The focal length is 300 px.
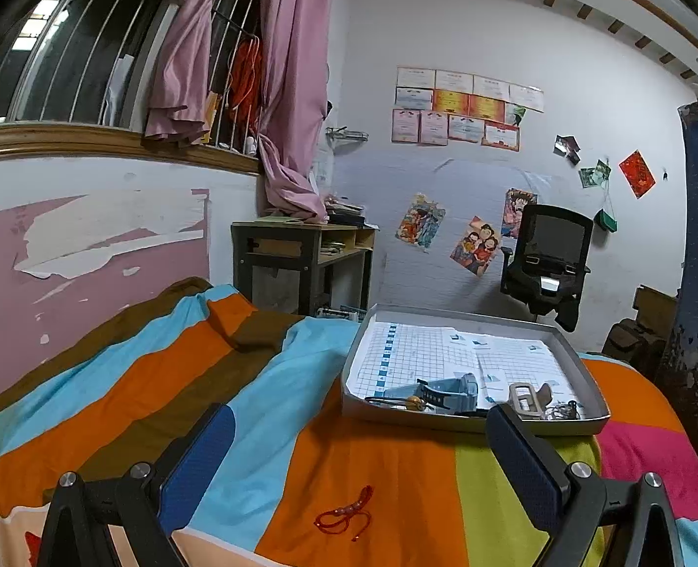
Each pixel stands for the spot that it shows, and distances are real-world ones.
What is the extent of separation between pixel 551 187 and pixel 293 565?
2.478 m

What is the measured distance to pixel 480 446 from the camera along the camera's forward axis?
0.926 feet

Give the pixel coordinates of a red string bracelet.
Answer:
(345, 514)

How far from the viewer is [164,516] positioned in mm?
49

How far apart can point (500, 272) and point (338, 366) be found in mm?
1929

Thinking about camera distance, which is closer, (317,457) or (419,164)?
(317,457)

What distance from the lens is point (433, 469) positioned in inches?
10.36

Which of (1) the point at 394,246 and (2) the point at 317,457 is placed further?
(1) the point at 394,246

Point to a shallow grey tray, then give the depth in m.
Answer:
(464,422), 0.286 m

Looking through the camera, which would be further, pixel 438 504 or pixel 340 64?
pixel 340 64

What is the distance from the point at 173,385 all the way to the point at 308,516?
442 mm

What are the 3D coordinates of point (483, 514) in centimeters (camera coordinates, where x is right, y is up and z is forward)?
(13.3, -22.3, 21.2)

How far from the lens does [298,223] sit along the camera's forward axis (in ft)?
3.870

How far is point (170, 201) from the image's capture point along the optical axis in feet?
2.771

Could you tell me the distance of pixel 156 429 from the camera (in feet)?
1.293

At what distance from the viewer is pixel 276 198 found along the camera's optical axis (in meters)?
1.325

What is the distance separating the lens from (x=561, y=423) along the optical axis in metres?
0.258

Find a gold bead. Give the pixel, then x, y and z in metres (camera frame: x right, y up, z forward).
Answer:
(415,402), at (0.074, -0.132, 0.313)

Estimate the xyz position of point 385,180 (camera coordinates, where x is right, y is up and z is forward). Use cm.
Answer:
(26.5, 77.6, 218.1)

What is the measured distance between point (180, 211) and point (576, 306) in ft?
6.576
